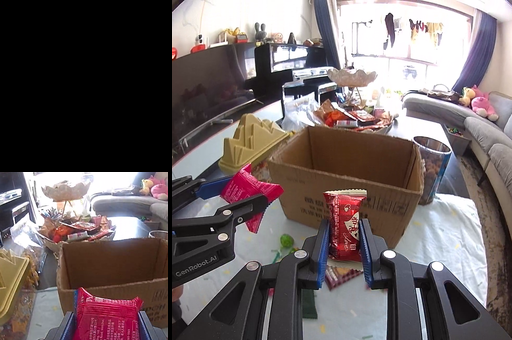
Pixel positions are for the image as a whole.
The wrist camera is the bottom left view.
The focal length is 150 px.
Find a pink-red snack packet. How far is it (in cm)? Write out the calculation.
Pixel: (107, 322)
Endpoints: (75, 319), (138, 322)
Apparent size = √((138 − 75)² + (322 − 319)²) = 63 px
Actual size ≈ 4.7 cm
Depth = focal length × actual size / apparent size = 150 × 4.7 / 63 = 11.2 cm
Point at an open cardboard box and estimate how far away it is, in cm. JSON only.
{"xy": [126, 262], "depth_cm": 34.6}
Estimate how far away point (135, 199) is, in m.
1.694
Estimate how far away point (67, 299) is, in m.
0.190
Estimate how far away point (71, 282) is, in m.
0.350
